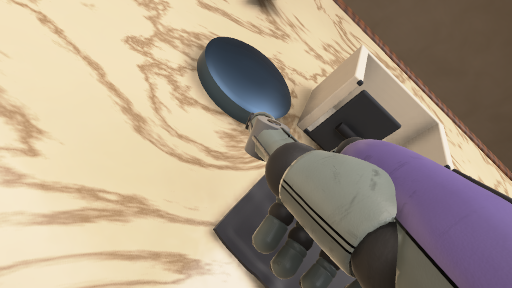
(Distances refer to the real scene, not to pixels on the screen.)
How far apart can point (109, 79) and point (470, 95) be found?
15.119 ft

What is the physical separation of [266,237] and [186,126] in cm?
25.4

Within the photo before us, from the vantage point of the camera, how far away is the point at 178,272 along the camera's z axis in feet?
0.926

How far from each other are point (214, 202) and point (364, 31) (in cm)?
103.7

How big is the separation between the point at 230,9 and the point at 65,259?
1.722 feet

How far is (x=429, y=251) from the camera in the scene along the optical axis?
0.063 m

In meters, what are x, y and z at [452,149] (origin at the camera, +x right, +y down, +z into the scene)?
(0.633, 0.018, 1.011)

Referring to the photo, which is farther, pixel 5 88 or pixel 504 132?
pixel 504 132

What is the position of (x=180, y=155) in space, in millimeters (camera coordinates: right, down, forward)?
(-85, 13, 353)

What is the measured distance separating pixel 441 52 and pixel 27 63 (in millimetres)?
4371

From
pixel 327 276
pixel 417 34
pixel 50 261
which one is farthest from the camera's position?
pixel 417 34

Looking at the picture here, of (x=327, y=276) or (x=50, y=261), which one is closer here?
(x=327, y=276)

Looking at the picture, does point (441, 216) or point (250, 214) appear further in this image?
point (250, 214)

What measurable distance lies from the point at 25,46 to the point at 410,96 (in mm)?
572

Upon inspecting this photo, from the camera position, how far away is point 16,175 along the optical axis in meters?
0.248

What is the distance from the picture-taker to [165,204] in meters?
0.310

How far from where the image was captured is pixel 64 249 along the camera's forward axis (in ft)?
0.788

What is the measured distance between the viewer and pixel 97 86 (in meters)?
0.337

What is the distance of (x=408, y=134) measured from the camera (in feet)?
2.007

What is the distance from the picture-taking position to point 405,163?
0.299 ft

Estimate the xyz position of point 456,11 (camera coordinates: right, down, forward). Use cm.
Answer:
(223.7, -147.8, 349.8)

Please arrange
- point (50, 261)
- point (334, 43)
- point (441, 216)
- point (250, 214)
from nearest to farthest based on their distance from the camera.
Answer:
point (441, 216) → point (50, 261) → point (250, 214) → point (334, 43)

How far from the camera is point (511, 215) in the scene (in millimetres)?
63
